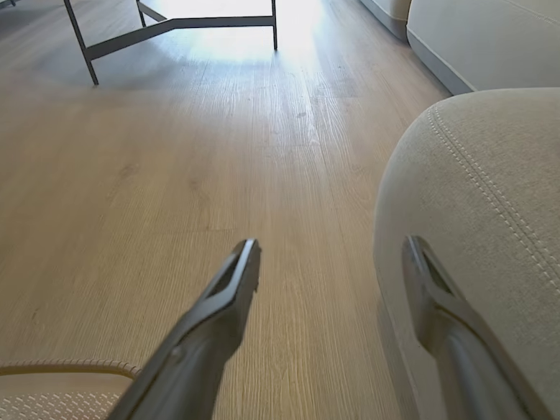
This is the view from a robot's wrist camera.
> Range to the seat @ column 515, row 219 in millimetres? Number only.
222
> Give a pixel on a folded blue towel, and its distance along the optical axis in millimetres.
not visible
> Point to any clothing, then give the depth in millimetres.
not in view
